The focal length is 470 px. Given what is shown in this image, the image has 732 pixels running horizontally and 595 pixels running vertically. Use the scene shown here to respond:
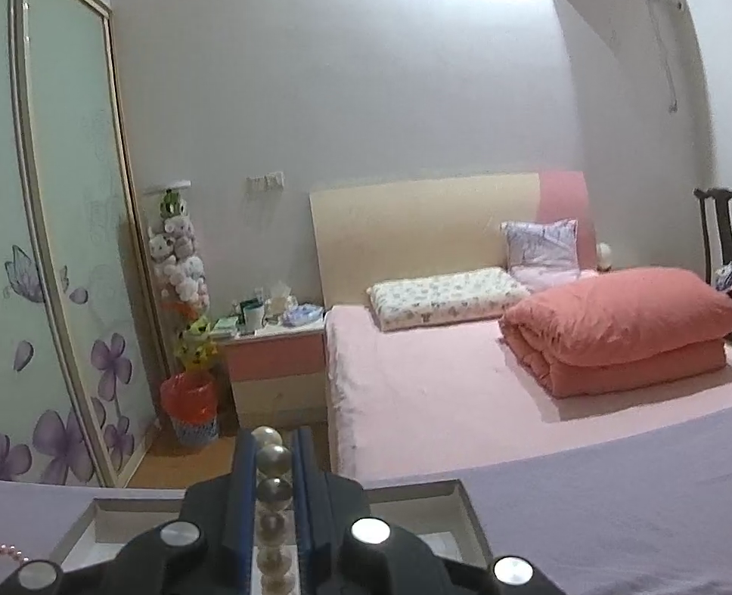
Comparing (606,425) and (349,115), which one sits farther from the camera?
(349,115)

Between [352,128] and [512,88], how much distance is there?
2.931 feet

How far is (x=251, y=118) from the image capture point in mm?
2109

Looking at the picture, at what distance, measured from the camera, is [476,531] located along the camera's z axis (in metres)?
0.298

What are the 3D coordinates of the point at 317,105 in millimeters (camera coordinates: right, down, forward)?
(-206, -939, 2132)

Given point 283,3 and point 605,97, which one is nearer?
point 283,3

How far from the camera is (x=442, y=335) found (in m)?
1.740

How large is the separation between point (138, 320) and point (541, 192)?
2.114 m

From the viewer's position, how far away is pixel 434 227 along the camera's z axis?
2.222 meters

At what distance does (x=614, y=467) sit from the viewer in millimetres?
386

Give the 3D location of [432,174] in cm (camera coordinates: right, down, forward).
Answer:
(34.1, -60.6, 224.1)

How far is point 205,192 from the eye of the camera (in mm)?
2149

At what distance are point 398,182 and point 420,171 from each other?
12.8cm

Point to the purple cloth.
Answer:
(690, 554)

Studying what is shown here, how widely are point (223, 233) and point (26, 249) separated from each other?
1068mm

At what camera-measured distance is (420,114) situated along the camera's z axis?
218.4 centimetres

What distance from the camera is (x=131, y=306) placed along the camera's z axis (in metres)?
1.972

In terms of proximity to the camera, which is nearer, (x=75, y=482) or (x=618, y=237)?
(x=75, y=482)
